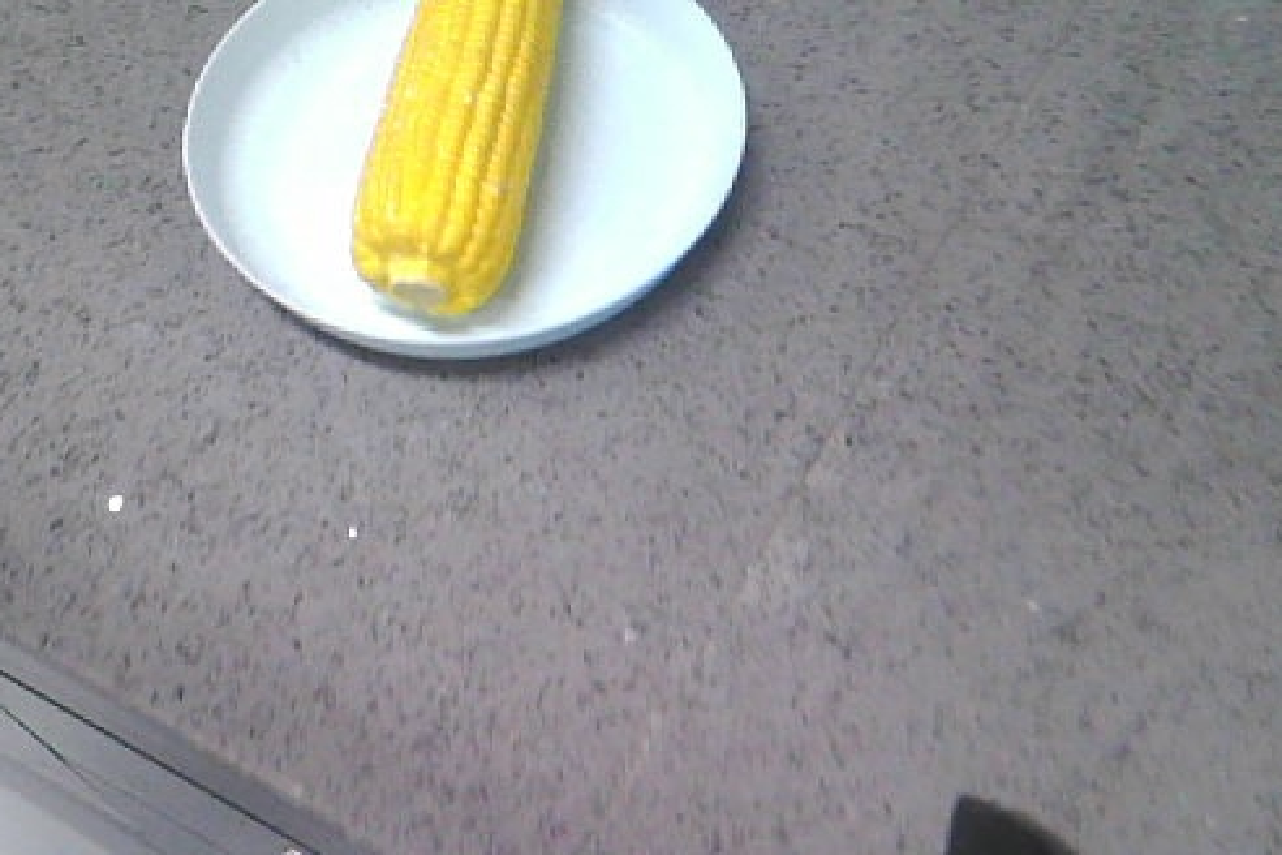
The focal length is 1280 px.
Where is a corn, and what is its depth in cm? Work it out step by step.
Location: (454, 144)
Edges: (373, 133), (534, 165)
Apparent size = sqrt((534 - 373)^2 + (165 - 133)^2) = 164 px
True size ≈ 5.0 cm
Depth = focal length * true size / apparent size = 1280 * 5.0 / 164 = 39.0 cm
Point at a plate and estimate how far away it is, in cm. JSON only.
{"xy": [644, 131], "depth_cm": 44.0}
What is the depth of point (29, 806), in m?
1.25
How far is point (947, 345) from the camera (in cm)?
40.2
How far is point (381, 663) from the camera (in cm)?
36.3
